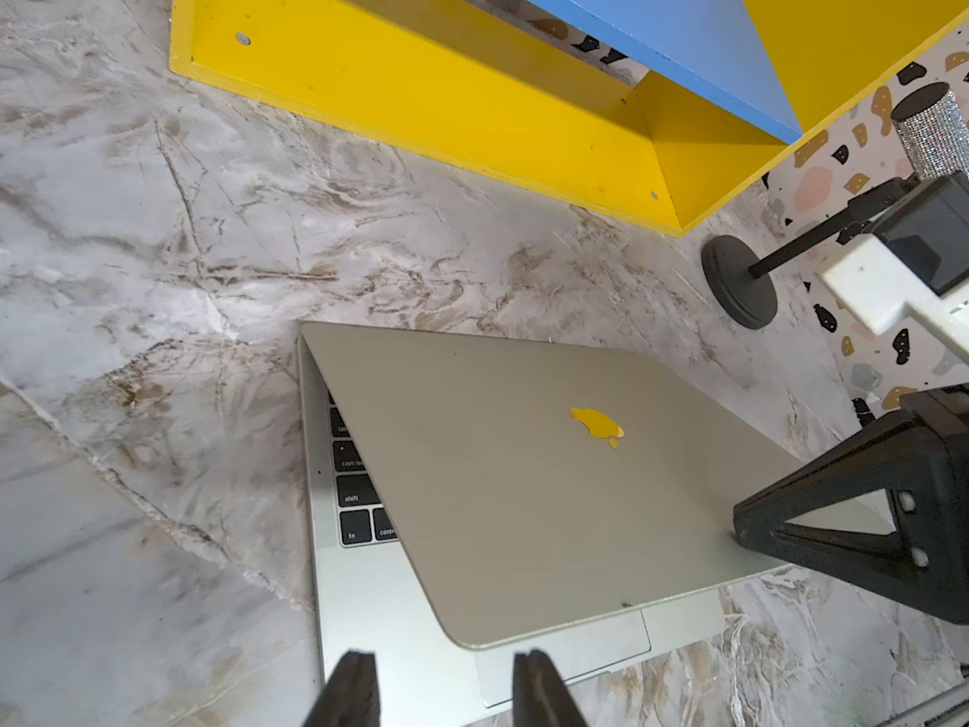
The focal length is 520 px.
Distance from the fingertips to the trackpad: 270 millimeters.
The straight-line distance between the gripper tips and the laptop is 126 millimeters.
